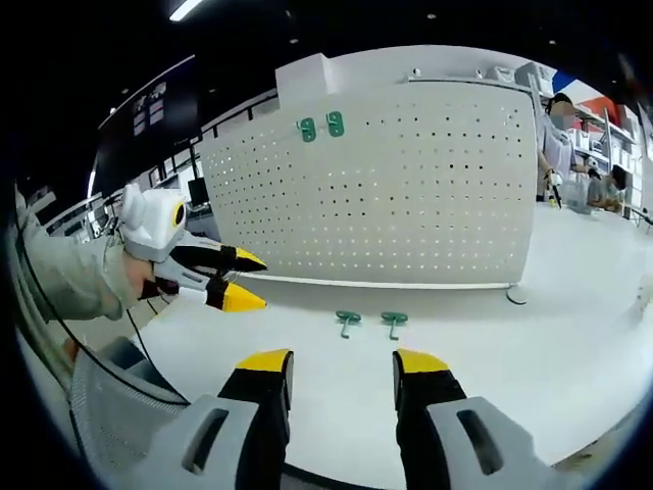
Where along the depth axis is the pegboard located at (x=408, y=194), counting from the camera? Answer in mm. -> 331
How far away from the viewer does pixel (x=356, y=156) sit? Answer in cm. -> 33.0
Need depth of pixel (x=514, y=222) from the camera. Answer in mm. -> 281
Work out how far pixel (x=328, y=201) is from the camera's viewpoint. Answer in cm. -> 38.3
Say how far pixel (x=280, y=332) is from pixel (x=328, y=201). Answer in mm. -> 247
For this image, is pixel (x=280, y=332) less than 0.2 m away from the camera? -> no
